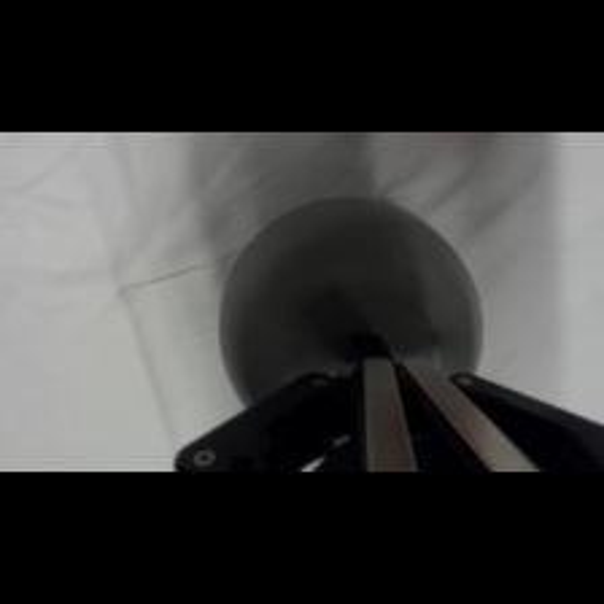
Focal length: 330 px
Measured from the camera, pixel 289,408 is 96 mm away.
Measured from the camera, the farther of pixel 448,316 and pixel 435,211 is pixel 435,211.
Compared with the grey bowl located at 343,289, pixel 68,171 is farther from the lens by 45 mm.
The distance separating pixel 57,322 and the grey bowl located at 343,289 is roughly 203 mm.
